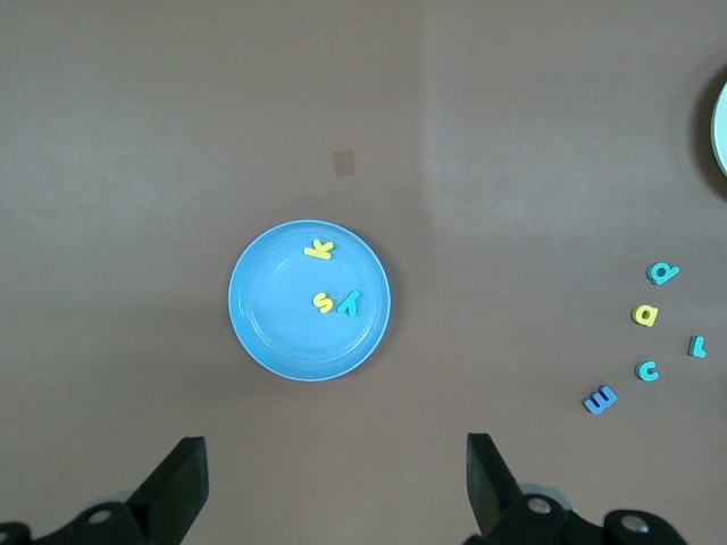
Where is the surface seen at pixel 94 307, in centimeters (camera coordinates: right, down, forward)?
(-35.5, 3.9, 57.0)

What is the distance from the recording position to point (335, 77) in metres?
0.535

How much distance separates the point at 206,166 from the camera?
55.0 centimetres

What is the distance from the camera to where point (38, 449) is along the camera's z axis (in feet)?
1.937

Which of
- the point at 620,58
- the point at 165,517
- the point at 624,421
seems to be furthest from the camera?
the point at 624,421

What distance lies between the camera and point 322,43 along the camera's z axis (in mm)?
532

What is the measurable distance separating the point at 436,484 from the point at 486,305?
0.246 m

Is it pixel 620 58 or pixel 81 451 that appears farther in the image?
pixel 81 451

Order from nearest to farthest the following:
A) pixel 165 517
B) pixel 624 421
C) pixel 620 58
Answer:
pixel 165 517 < pixel 620 58 < pixel 624 421

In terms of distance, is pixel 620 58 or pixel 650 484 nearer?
pixel 620 58

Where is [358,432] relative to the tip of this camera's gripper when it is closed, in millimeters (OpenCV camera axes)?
(-1, 140, 411)

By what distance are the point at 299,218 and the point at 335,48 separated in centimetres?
21.1

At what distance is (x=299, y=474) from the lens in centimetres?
58.3

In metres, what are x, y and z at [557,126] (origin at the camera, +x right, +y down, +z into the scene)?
(0.231, -0.184, 0.532)

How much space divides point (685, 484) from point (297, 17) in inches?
30.28

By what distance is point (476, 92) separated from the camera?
1.744 feet

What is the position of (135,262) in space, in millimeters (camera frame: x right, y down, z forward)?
(-298, -19, 563)

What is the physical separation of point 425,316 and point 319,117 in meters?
0.280

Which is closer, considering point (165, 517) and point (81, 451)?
point (165, 517)

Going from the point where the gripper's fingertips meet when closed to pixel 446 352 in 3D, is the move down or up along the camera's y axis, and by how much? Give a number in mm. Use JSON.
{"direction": "down", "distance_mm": 34}

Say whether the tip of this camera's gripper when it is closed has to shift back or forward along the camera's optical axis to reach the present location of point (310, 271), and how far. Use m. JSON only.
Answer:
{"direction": "forward", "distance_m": 0.390}

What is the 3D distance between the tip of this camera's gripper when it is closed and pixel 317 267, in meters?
0.399

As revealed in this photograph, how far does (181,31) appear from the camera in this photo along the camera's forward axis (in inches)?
21.08

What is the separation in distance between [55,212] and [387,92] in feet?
1.477

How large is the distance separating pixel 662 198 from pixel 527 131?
0.612ft

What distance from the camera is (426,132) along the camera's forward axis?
0.538 meters

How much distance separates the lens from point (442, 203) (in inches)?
21.46
